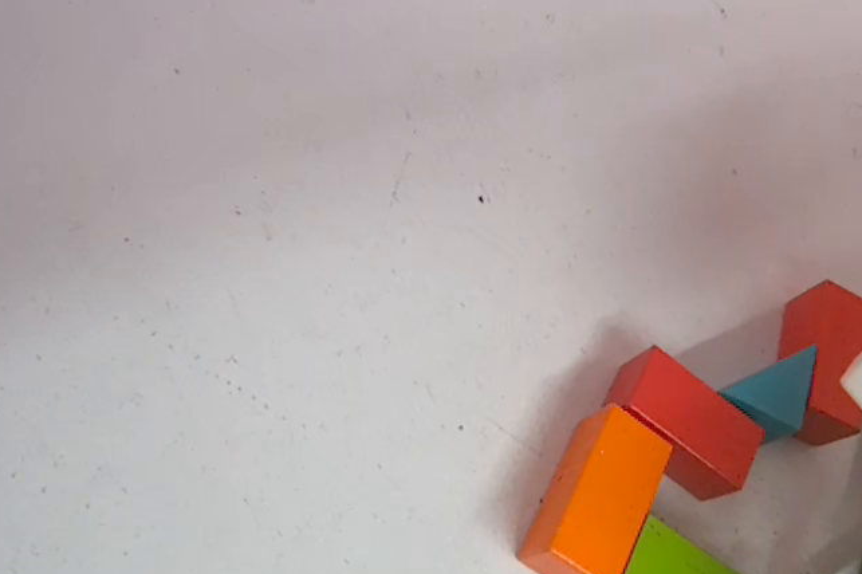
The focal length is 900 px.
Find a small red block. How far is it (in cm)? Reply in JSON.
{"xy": [825, 314], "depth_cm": 39.5}
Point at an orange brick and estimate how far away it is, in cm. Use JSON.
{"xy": [610, 471], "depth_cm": 33.0}
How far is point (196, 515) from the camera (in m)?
0.293
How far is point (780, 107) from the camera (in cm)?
45.3
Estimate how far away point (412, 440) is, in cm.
33.0
